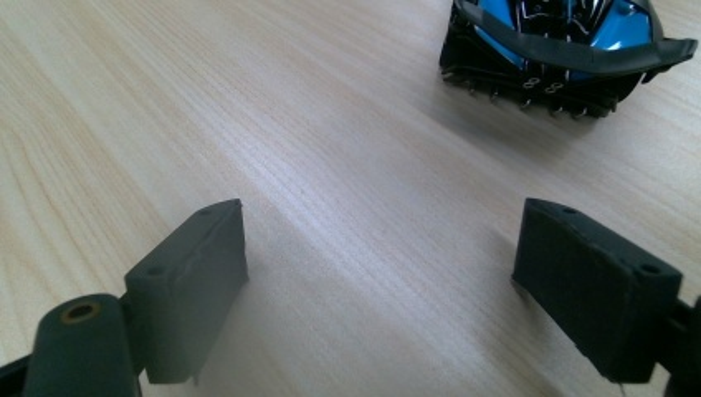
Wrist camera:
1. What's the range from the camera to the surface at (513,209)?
11.3 cm from the camera.
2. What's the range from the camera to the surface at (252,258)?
10.6 cm from the camera.
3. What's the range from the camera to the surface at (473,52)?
12.1 cm from the camera.
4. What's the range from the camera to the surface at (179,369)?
6.5 cm from the camera.
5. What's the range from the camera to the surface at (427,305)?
9.9 cm from the camera.
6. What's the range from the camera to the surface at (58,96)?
13.9 cm from the camera.
